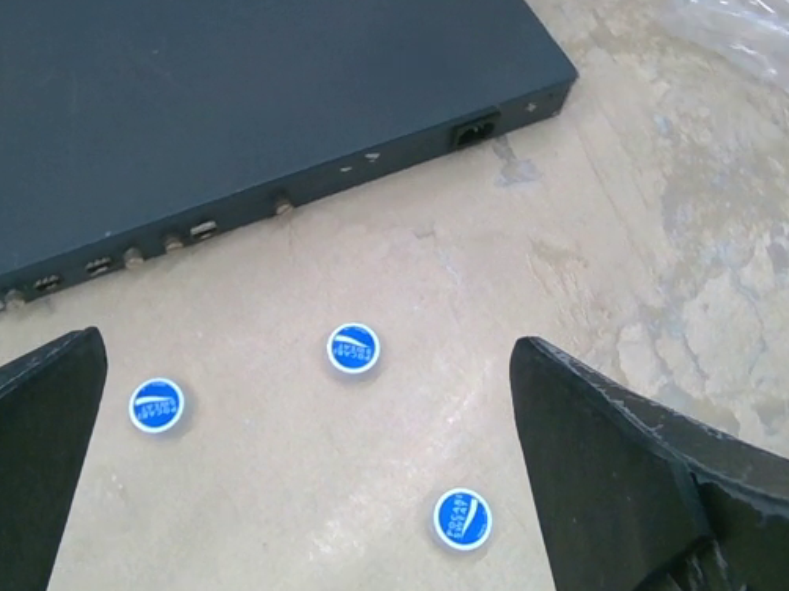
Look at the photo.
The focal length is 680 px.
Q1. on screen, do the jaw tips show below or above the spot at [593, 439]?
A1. Above.

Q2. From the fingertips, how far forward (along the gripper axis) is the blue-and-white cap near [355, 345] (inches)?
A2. Approximately 4.9in.

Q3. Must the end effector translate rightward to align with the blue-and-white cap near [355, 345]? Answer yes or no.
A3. Yes.

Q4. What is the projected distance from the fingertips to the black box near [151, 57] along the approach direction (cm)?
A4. Approximately 28.8cm.

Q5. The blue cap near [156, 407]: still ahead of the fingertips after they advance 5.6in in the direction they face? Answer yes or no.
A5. No.

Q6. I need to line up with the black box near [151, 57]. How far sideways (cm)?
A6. Left: 11.1cm.

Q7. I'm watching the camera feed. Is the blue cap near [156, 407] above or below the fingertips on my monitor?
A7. Below.

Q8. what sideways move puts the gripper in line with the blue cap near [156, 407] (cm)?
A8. Left: 8.9cm.

